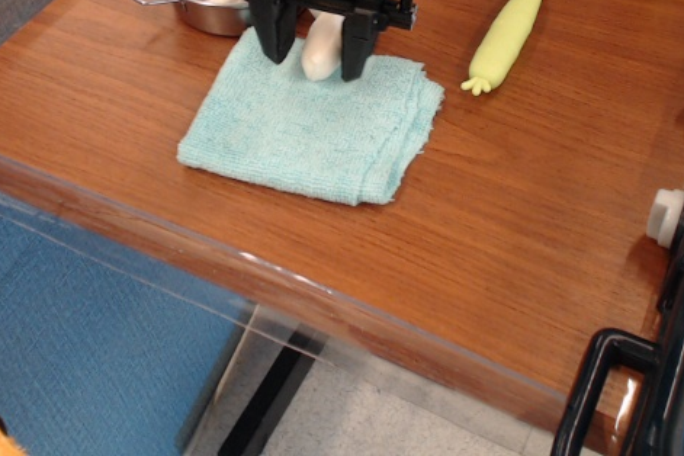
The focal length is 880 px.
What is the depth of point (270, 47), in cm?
47.1
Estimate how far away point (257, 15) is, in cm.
45.7
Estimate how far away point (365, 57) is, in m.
0.456
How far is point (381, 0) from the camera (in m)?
0.445
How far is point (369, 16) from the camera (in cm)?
43.6
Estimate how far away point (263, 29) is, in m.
0.463
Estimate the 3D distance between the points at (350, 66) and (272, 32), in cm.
4.5
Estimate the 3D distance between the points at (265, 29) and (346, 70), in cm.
4.8
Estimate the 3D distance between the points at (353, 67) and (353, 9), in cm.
3.5
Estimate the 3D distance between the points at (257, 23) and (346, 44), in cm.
4.9
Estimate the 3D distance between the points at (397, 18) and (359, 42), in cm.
2.3
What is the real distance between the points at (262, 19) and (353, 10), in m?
0.051
